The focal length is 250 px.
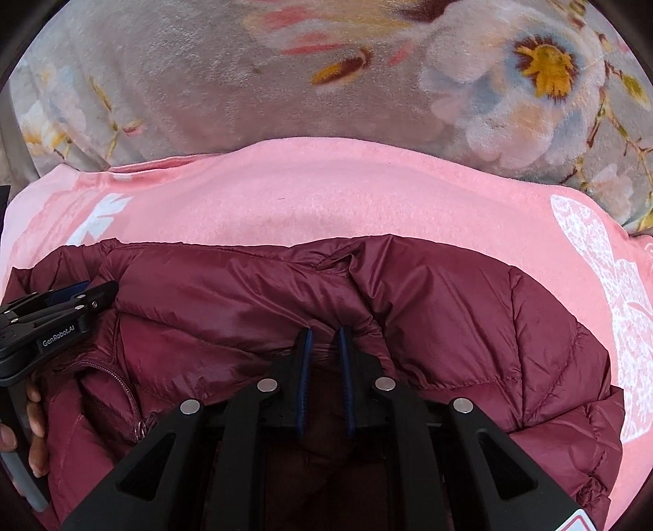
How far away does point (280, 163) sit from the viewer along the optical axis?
8.09 inches

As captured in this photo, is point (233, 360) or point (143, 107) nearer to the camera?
point (233, 360)

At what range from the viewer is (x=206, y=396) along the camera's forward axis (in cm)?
10.4

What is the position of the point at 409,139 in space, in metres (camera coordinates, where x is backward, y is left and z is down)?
(-0.220, -0.083, -0.136)

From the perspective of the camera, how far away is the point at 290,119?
21.2cm

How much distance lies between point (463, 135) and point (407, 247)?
0.595ft

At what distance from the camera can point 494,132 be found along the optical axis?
18.4 cm

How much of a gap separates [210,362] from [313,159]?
0.179m

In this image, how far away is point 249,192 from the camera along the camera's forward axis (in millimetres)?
186

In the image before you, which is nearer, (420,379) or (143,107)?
(420,379)

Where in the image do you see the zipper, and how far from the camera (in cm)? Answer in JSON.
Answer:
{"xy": [127, 392], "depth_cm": 9.8}

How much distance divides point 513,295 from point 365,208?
0.358 feet

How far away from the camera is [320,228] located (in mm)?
159

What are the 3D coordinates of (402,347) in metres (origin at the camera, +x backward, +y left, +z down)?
(-0.099, -0.031, 0.030)

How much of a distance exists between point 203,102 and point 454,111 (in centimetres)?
24.4

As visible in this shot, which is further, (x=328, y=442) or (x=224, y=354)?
(x=224, y=354)

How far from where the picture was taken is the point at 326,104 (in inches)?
7.62

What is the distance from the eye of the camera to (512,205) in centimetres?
18.8
